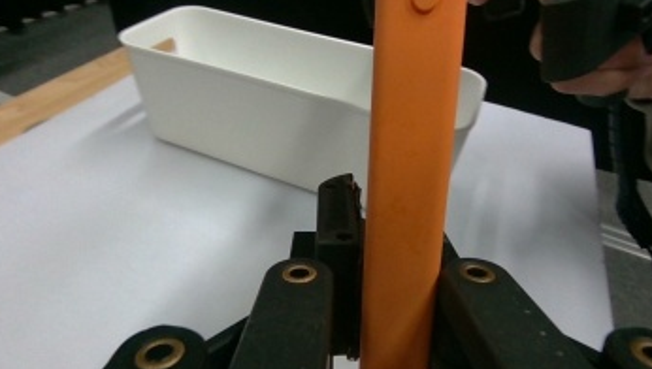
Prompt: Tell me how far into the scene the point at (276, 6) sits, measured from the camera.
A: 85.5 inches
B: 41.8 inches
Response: B: 41.8 inches

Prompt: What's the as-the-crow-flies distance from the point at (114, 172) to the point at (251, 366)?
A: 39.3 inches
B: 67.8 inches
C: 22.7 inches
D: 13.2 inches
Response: D: 13.2 inches

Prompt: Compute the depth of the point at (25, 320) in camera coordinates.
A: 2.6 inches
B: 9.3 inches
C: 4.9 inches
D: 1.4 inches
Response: B: 9.3 inches

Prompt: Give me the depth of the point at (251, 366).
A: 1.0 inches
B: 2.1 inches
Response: B: 2.1 inches

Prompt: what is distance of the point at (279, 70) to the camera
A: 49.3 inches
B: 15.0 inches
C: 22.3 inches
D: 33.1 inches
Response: B: 15.0 inches

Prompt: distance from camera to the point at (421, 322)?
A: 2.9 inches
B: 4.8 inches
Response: A: 2.9 inches

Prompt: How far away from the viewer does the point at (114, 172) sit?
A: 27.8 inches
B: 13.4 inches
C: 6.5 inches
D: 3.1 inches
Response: B: 13.4 inches

